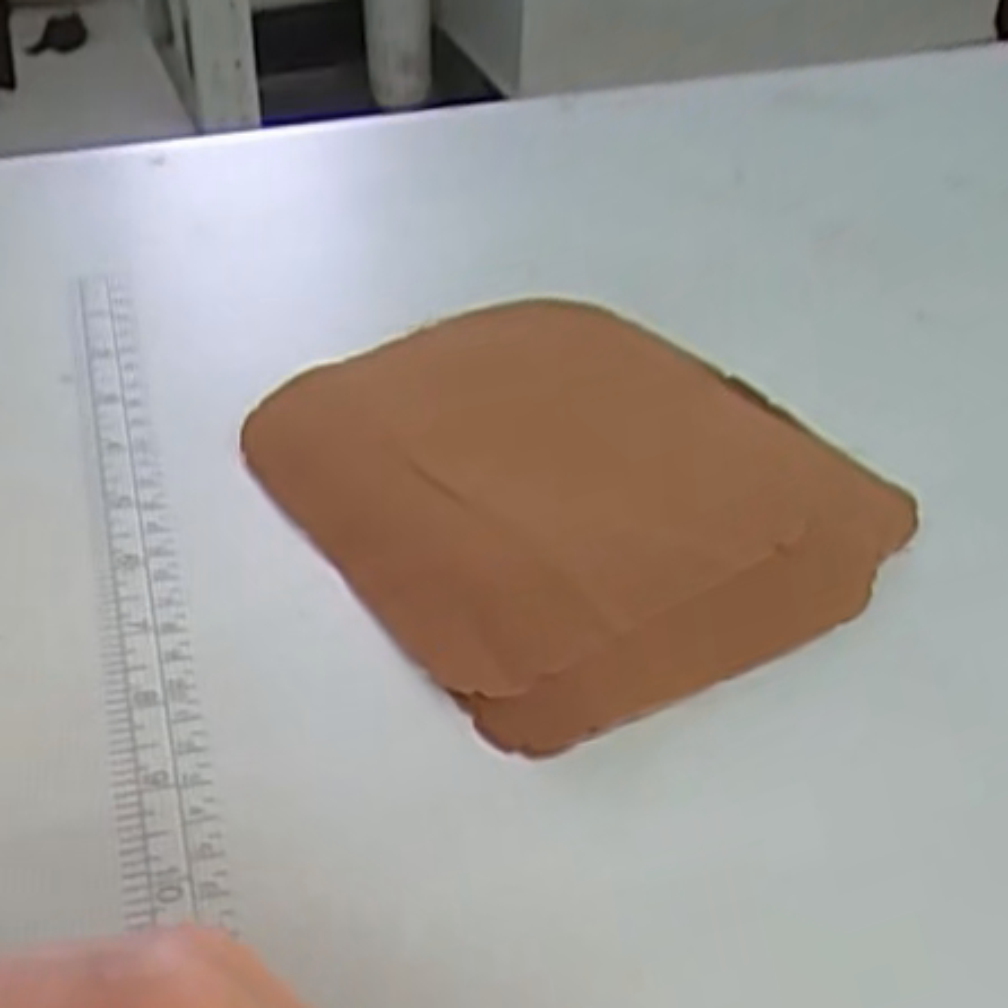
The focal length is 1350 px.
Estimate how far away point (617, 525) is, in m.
0.370
